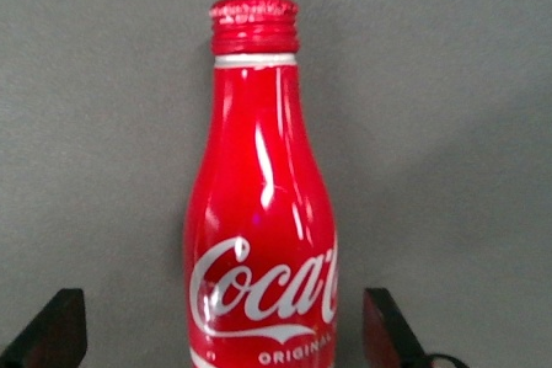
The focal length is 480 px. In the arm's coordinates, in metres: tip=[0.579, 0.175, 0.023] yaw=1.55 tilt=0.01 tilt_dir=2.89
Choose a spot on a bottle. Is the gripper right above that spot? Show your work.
Bottle: at (258, 232)
Where the gripper would land: (219, 297)
Offset right in the picture ≈ 0.012 m
Offset up in the picture ≈ 0.026 m
Picture right, in the arm's axes = (cos(yaw), sin(yaw)) = (cos(1.55), sin(1.55)) = (0.021, 1.000)
Picture up, in the arm's axes = (-sin(yaw), cos(yaw)) = (-1.000, 0.021)
Move = offset right · picture right + offset up · picture up = 0.012 · (0.021, 1.000) + 0.026 · (-1.000, 0.021) = (-0.026, 0.013) m
Goal = tip + move = (0.579, 0.175) + (-0.026, 0.013) = (0.553, 0.188) m
Distance to move = √((-0.026)² + 0.013²) = 0.029 m
Lined up (within 0.02 m)? 0.029 ≥ 0.02, so no
